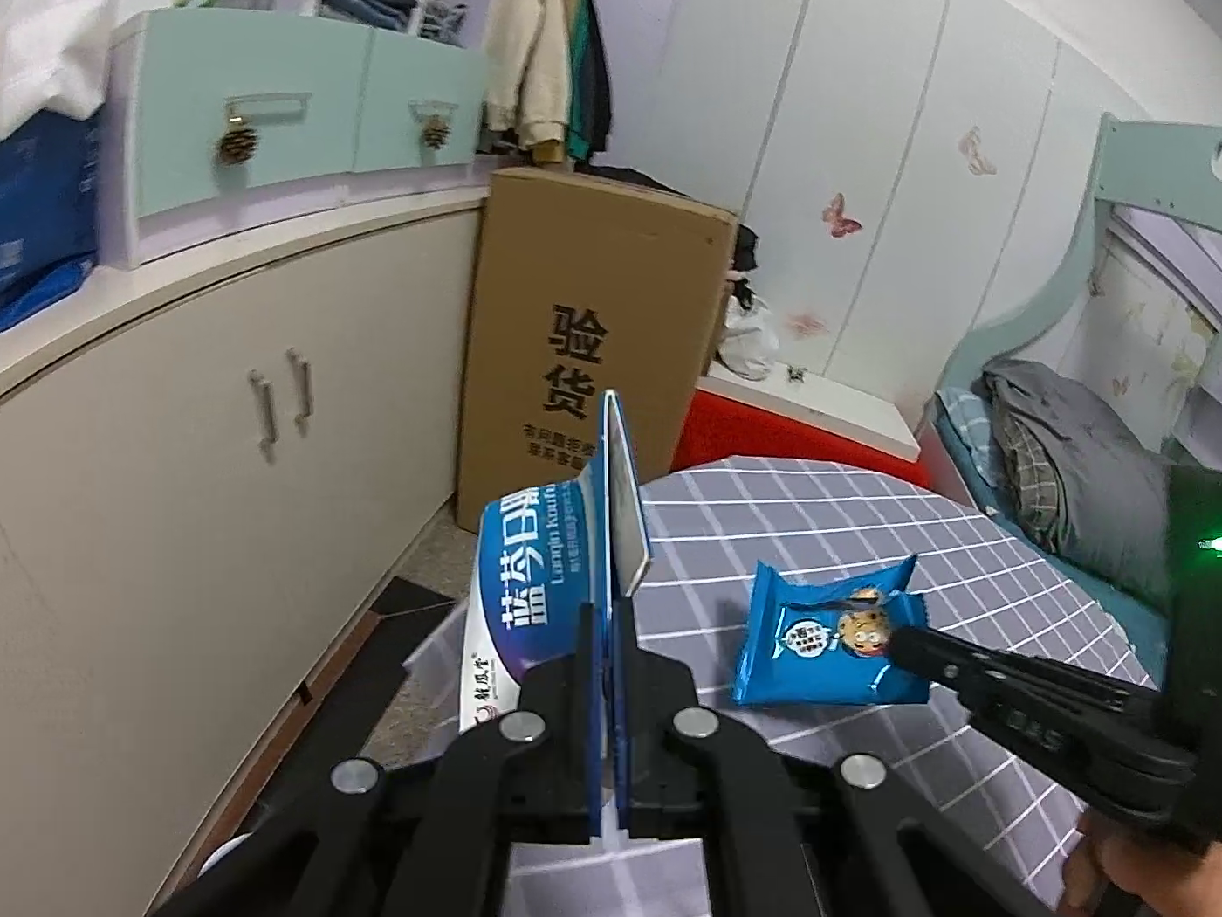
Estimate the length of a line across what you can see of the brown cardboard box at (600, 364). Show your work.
Real span ≈ 45.2 cm
Edges: (469, 344), (697, 379)
Span in pixels = √((697 - 469)² + (379 - 344)²) = 231 px
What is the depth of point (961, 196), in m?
1.153
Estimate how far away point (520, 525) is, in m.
0.158
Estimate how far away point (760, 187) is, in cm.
133.0
